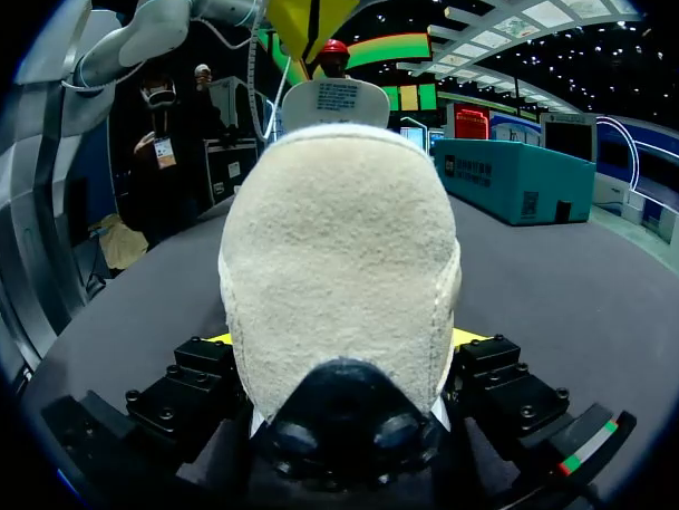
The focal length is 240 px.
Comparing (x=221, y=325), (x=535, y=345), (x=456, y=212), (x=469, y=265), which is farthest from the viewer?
(x=456, y=212)

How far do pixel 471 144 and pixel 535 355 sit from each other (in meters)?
0.45

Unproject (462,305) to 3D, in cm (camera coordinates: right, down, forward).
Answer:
(9.8, 4.2, 17.0)

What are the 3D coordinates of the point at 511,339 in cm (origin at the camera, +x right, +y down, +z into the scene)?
(11.9, 6.2, 12.6)

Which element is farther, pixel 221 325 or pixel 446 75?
pixel 446 75

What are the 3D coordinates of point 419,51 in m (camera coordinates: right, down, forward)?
(1.941, -4.968, 3.956)

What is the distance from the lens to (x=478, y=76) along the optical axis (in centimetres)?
459.3

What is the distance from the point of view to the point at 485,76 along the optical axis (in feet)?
14.85

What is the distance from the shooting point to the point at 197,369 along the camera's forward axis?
2.61 inches

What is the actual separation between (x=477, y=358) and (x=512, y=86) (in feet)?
28.63

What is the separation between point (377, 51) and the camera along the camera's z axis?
4.27 m

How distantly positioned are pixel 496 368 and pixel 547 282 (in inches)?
7.59

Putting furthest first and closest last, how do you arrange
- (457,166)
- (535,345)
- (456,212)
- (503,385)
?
1. (457,166)
2. (456,212)
3. (535,345)
4. (503,385)

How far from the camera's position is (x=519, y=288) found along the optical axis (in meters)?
0.17

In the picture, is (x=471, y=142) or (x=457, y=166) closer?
(x=471, y=142)

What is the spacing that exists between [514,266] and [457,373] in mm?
205

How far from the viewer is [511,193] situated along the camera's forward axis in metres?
0.31

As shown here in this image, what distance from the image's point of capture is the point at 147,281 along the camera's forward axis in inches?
8.72

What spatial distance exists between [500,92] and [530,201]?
316.01 inches

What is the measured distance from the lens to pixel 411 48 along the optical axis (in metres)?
3.94

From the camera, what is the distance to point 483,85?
4.72 meters

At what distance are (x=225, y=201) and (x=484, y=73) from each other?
798.9 centimetres
